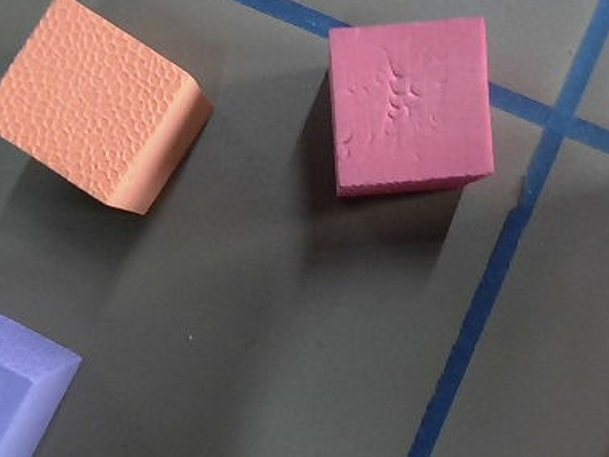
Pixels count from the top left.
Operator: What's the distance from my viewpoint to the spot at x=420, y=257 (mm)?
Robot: Depth: 340 millimeters.
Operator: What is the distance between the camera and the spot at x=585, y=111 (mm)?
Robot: Its depth is about 339 millimeters.
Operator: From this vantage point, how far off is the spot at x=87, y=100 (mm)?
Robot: 287 millimeters, roughly.
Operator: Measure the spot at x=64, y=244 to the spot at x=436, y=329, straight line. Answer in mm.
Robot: Approximately 176 millimeters.
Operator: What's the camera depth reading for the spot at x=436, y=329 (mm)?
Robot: Estimated at 338 millimeters.
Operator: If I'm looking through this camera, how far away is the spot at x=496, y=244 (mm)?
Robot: Roughly 339 millimeters from the viewpoint.
